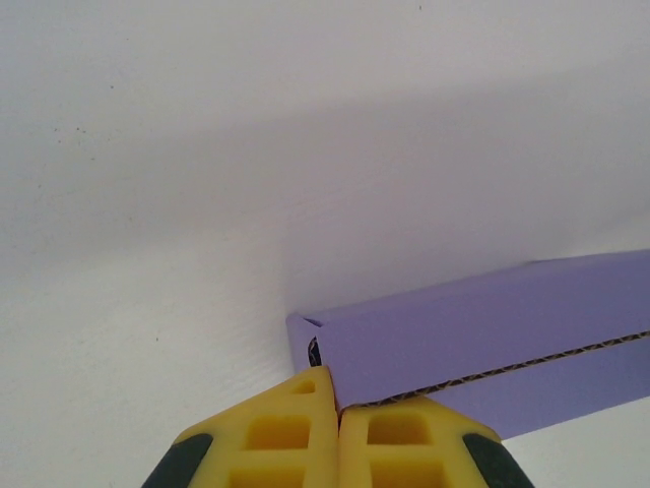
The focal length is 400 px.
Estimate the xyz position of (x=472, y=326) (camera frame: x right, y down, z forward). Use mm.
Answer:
(33, 18, 87)

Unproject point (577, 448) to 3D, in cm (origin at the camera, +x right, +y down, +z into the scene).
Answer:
(15.0, 12.0, 23.2)

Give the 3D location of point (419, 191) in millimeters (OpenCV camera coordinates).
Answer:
(56, -30, 225)

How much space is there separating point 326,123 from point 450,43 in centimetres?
9.4

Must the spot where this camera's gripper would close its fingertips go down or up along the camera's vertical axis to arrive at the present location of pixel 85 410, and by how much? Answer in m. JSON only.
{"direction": "down", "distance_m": 0.043}

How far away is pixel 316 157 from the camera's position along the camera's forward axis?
215 millimetres

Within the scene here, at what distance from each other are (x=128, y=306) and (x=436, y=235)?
165mm

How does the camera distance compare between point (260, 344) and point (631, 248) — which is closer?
point (260, 344)

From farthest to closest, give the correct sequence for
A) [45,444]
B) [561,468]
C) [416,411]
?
1. [561,468]
2. [45,444]
3. [416,411]

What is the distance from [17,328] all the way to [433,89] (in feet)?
0.811

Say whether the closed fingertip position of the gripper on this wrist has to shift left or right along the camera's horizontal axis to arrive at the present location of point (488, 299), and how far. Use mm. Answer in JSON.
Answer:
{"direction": "right", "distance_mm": 37}

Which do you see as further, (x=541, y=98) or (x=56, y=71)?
(x=541, y=98)

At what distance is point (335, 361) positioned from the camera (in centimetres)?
8.1

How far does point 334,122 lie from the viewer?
218 millimetres

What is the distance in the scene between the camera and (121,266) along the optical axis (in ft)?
0.629

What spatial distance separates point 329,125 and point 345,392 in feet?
0.555

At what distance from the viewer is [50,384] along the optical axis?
0.182m

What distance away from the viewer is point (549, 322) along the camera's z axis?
0.301 ft

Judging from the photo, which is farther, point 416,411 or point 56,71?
point 56,71

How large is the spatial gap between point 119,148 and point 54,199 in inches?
1.51

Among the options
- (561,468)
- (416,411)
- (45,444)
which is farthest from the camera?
(561,468)

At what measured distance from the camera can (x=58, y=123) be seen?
7.50 inches

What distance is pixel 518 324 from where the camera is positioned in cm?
8.9

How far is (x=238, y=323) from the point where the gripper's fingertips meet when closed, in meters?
0.116

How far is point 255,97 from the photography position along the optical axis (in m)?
0.210

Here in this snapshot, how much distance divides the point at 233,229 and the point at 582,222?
0.693 ft

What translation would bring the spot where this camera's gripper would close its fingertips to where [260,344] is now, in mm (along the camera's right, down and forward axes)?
(-33, 16, 109)
